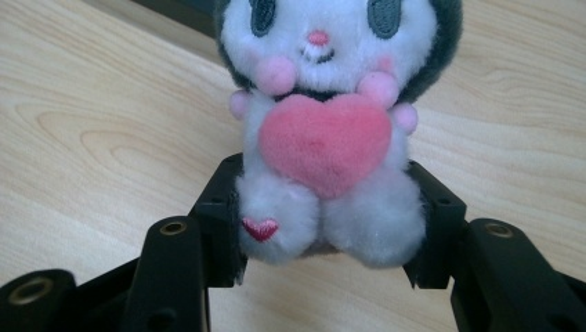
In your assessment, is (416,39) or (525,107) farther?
(525,107)

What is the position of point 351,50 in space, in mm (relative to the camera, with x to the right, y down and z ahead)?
(12, -24, 63)

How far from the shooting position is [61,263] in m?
0.175

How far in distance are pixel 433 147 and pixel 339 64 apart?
15.3 centimetres

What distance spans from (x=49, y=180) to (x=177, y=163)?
7.8 cm

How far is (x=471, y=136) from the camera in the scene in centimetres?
19.5

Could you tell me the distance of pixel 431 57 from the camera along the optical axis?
0.220 ft

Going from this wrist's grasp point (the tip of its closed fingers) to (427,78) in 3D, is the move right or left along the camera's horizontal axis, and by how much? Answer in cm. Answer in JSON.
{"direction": "right", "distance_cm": 2.3}

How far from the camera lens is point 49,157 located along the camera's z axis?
0.183 metres

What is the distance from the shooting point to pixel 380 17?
2.40 inches

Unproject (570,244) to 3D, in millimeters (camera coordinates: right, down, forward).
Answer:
(175, 49, 188)

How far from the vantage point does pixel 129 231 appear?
7.05 inches

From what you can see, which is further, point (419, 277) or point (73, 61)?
point (73, 61)

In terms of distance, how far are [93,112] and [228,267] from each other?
168mm

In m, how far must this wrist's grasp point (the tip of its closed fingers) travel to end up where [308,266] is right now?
0.086

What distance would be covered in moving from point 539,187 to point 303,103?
20.7 centimetres

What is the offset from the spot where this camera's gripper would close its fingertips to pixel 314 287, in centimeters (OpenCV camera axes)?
(0.4, 6.6, 6.6)

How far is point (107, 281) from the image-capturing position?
64mm

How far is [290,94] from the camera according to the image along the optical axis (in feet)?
0.218

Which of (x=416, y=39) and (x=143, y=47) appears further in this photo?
(x=143, y=47)

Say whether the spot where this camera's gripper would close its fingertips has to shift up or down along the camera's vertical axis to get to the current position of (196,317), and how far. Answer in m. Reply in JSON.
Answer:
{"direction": "down", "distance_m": 0.017}

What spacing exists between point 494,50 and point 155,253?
9.42 inches

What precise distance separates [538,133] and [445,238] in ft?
0.593

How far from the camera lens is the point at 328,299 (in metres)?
0.178

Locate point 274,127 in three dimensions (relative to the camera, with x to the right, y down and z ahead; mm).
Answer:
(-4, -7, 60)
